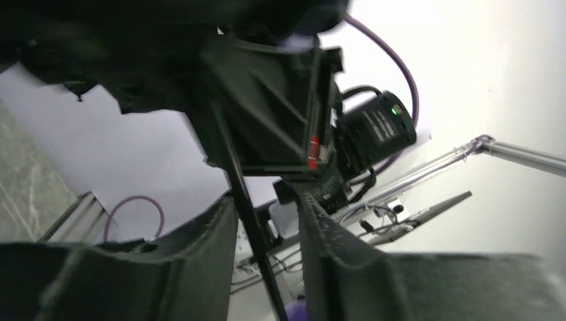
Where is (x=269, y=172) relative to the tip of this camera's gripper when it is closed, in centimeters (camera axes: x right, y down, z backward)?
(-0.1, -1.1, -1.9)

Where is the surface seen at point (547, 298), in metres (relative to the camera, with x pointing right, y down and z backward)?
(0.029, 0.015, -0.031)

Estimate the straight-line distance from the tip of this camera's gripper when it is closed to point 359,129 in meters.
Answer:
0.122

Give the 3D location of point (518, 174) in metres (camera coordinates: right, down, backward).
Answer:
(0.788, 0.042, -0.948)

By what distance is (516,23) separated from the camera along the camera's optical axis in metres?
0.798

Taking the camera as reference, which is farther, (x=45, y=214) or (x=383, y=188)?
(x=383, y=188)

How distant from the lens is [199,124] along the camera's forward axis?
0.131 meters

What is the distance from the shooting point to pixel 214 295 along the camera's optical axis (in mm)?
92

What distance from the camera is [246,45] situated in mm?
132

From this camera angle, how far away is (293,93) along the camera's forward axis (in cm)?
16.8

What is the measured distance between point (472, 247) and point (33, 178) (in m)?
1.236

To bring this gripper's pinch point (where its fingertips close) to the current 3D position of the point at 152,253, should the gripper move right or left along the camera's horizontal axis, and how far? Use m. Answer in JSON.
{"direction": "left", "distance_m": 0.025}

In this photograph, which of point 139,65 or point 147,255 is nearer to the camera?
point 147,255

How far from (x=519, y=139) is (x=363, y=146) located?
3.280 feet

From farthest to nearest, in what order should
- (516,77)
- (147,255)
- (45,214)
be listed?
(516,77)
(45,214)
(147,255)

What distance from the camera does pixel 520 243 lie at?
106.4cm

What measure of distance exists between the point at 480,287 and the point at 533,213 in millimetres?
1346

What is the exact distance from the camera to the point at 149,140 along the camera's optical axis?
57.6cm

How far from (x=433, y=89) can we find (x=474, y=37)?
6.90 inches

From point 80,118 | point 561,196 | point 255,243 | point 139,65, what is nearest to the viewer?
point 139,65

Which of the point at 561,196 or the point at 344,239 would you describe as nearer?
the point at 344,239

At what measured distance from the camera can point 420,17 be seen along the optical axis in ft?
2.370

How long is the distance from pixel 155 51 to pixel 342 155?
0.623 feet

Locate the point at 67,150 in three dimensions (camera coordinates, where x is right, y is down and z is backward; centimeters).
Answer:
(-40.8, -2.3, -54.2)

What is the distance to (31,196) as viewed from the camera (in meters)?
0.428

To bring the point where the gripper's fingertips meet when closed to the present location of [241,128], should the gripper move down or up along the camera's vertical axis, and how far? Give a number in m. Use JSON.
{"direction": "up", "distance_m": 0.033}

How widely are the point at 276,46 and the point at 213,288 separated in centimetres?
12.4
